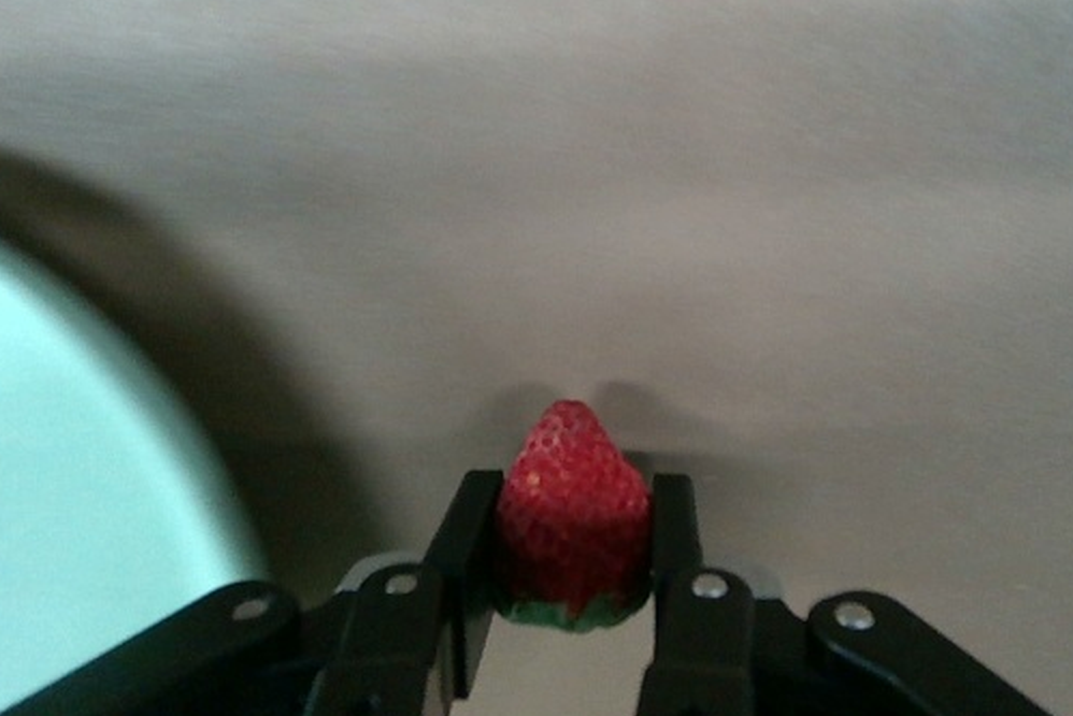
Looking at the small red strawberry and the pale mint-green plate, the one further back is the pale mint-green plate.
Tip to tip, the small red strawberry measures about 4 centimetres.
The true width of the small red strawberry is 3 centimetres.
